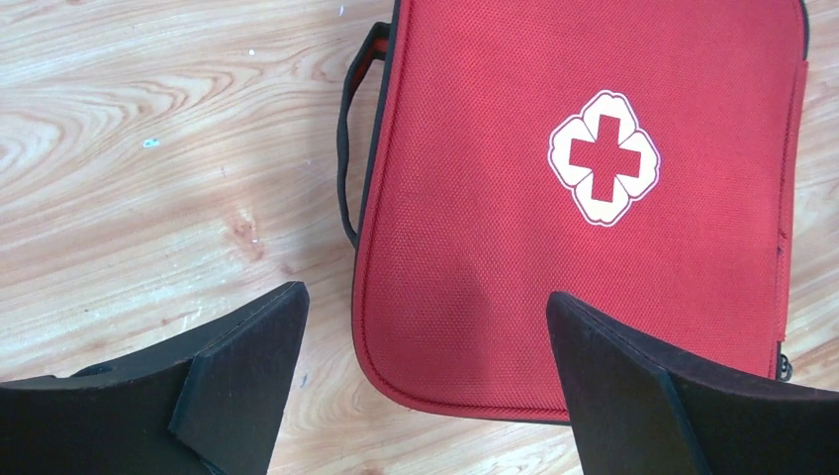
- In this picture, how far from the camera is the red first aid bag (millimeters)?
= 207
